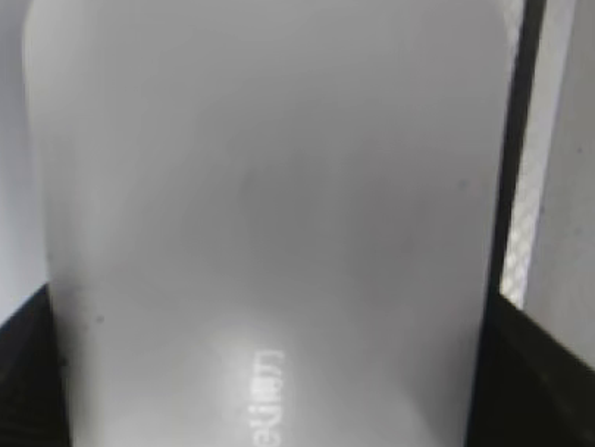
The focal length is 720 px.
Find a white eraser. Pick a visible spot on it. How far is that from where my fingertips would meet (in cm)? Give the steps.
Where the fingertips would meet: at (265, 326), depth ≈ 12.1 cm
White eraser: at (262, 172), depth ≈ 9.4 cm
Forward = object depth - fingertip depth = 9.4 - 12.1 = -2.7 cm
Right of the fingertips ≈ 0.0 cm
Down from the fingertips ≈ -2.6 cm
Distance = sqrt(forward^2 + right^2 + down^2) = sqrt((-2.7)^2 + 0.0^2 + (-2.6)^2) = 3.7 cm
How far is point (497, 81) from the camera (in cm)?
9.3
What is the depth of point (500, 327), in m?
0.098
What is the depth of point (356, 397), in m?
0.104
